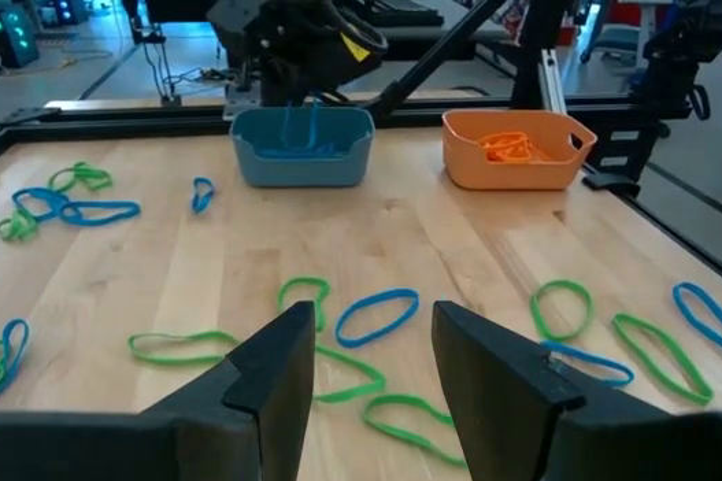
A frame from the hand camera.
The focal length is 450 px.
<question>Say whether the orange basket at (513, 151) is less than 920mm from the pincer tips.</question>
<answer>yep</answer>
